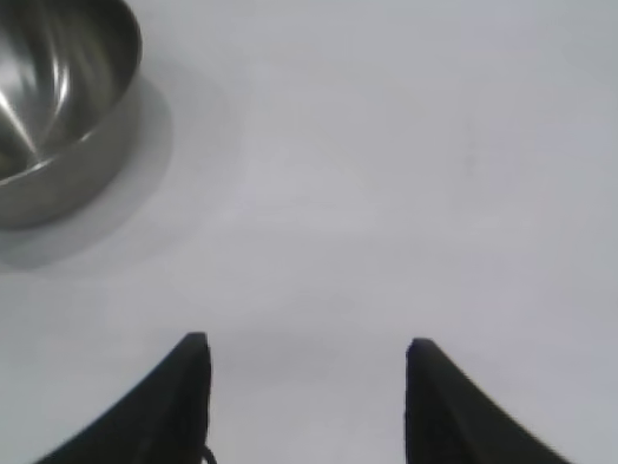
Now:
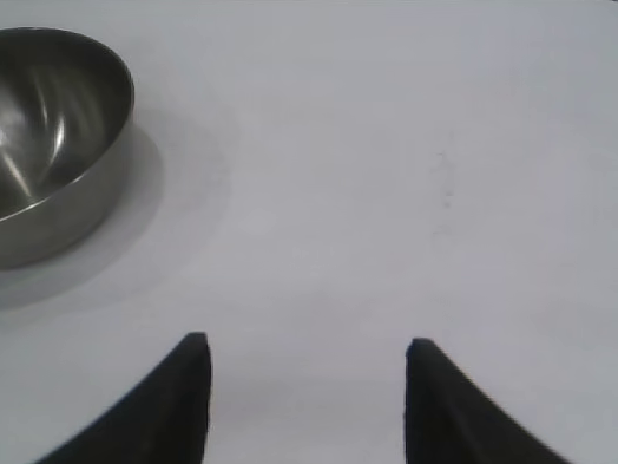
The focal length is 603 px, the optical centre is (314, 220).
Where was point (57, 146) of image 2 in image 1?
[61, 98]
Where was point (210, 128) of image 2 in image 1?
[222, 79]
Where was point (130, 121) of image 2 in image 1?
[137, 73]
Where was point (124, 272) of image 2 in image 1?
[135, 233]
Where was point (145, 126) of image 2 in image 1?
[153, 78]
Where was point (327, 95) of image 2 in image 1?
[345, 44]
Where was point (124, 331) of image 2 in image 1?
[137, 296]
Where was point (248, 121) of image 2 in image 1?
[262, 71]
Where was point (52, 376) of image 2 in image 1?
[64, 341]
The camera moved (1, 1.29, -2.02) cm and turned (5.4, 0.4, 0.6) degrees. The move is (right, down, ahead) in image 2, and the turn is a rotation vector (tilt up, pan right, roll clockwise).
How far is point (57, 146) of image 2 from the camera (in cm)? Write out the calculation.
Match in image 1: (61, 98)
Lens distortion: small
With the camera's turn undone = (61, 98) rotated by (-5.4, -0.4, -0.6) degrees = (59, 159)
Shift in y = 159 - 146 = 13 px
Pixels from centre = 159 - 220 = -61 px
Depth = (focal length × move down - pixels from centre × move ahead) / shift = (603 × 1.29 - (-61) × (-2.02)) / 13 = (777.87 - 123.22) / 13 = 654.65 / 13 = 50.4 cm
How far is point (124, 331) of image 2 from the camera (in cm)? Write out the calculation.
Match in image 1: (137, 296)
Lens distortion: small
With the camera's turn undone = (137, 296) rotated by (-5.4, -0.4, -0.6) degrees = (131, 357)
Shift in y = 357 - 331 = 26 px
Pixels from centre = 357 - 220 = 137 px
Depth = (focal length × move down - pixels from centre × move ahead) / shift = (603 × 1.29 - 137 × (-2.02)) / 26 = (777.87 - (-276.74)) / 26 = 1054.61 / 26 = 40.6 cm
